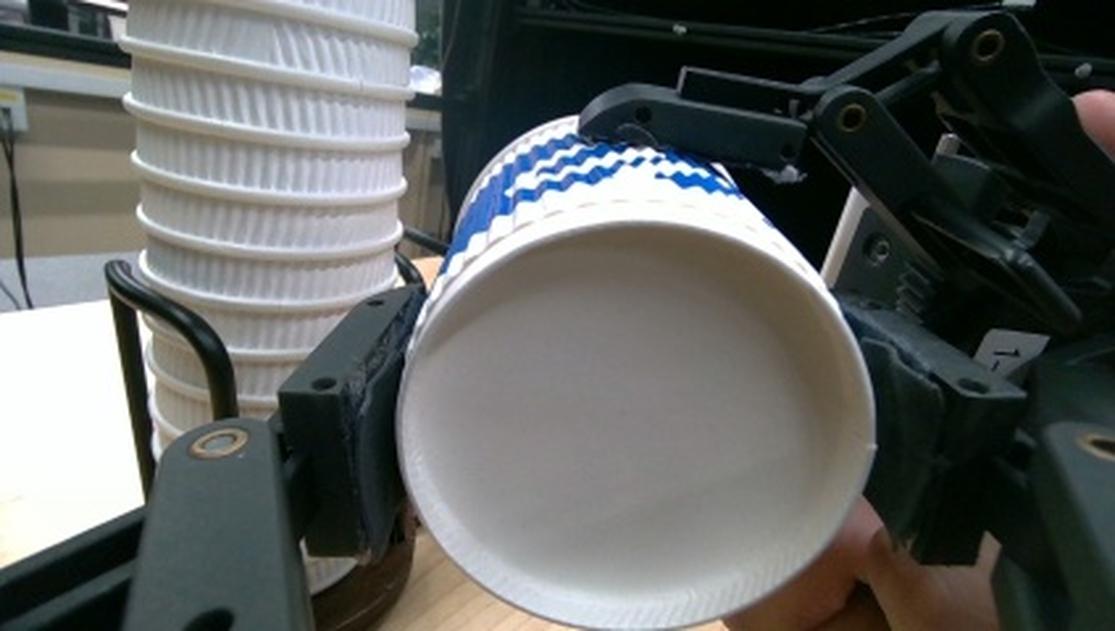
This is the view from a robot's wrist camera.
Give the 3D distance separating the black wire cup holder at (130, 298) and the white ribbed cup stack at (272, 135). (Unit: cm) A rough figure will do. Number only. 6
